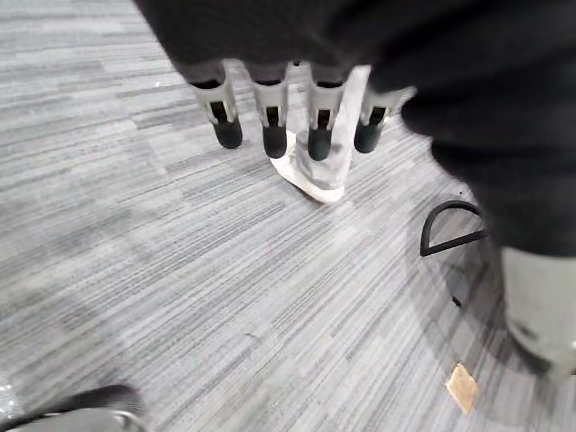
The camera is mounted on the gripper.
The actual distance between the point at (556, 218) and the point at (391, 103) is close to 74 mm.
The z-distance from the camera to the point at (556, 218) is 80 mm.
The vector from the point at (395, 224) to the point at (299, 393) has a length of 551 mm.
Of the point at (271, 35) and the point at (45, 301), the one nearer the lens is the point at (271, 35).
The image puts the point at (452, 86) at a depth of 62 mm.
